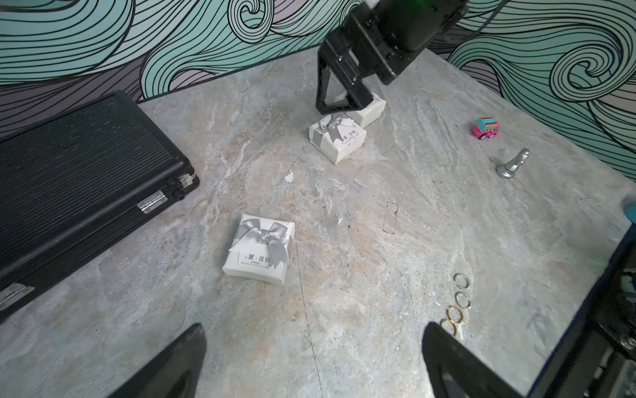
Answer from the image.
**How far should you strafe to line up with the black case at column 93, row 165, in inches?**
left 11.7 inches

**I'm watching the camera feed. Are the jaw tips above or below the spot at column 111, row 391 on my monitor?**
above

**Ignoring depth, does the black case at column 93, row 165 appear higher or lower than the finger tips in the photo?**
higher

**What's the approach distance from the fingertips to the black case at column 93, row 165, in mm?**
229 millimeters

